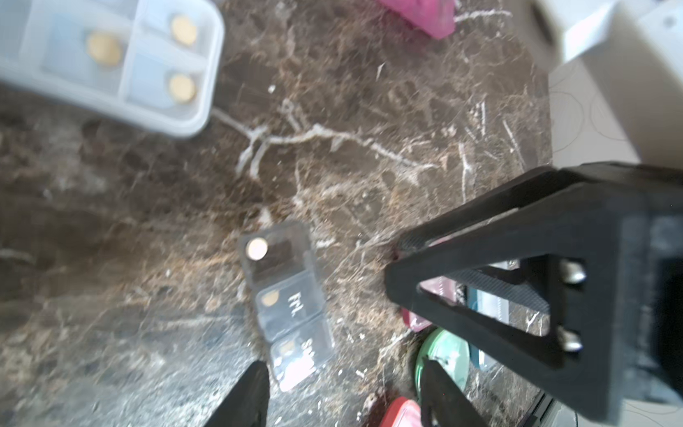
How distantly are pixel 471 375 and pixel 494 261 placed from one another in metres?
0.289

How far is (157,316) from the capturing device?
0.138m

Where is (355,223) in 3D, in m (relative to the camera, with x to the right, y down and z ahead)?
(0.011, 0.008, 0.216)

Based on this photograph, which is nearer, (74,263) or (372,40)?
(74,263)

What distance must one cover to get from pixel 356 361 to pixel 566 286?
16.5cm

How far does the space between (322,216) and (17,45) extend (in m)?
0.153

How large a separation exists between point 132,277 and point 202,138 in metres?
0.074

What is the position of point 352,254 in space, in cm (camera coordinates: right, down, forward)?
(0.8, 3.0, 21.3)

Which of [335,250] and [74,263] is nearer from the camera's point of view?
[74,263]

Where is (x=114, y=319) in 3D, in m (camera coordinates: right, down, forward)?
(-0.106, 0.046, 0.128)

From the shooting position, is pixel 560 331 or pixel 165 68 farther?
pixel 165 68

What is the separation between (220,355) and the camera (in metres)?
0.155

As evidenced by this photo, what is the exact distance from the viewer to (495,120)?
355mm

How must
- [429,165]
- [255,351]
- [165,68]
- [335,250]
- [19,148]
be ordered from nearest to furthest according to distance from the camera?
1. [19,148]
2. [165,68]
3. [255,351]
4. [335,250]
5. [429,165]

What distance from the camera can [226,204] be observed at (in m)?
0.159

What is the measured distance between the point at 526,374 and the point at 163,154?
18.0cm

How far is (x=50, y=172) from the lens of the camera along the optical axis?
4.61 inches

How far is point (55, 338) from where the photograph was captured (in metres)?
0.117

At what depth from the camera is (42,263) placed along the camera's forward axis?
0.115 meters

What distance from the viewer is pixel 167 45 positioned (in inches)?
4.96

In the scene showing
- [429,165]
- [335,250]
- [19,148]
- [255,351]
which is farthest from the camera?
[429,165]

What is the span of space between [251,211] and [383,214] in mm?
111

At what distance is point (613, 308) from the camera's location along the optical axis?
0.077 m
